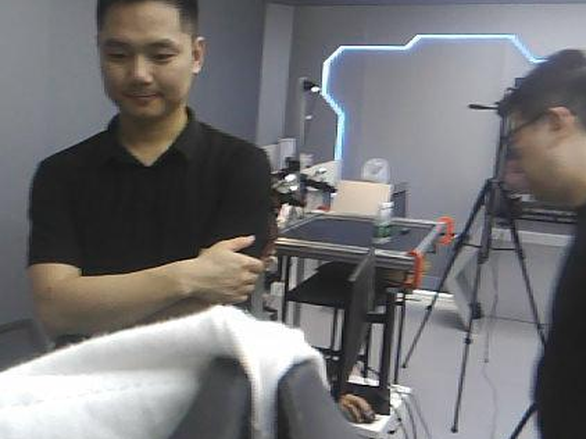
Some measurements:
Query: Are the camera and pixel x=556, y=147 separated by more than 0.85 m?
Result: yes
Query: how about pixel x=86, y=75, is it farther than 2 m from the camera
Result: yes
Query: Pixel x=467, y=106 vs pixel x=411, y=249: how much deeper into the scene is the first? (in metres) A rough figure will do. Leave out the unit.
Result: 2.3
Query: What's the range from the camera to pixel x=107, y=261? (in metres) A rough figure will do. Leave out the unit.
Result: 1.2
Query: Need depth of pixel x=3, y=172 from the camera. (in metres) A rough figure will do. Leave out the unit.
Result: 3.1
Query: How far does pixel x=152, y=35 lie from the point of view of this shot? (in metres) A rough figure will do. Leave out the unit.
Result: 1.1
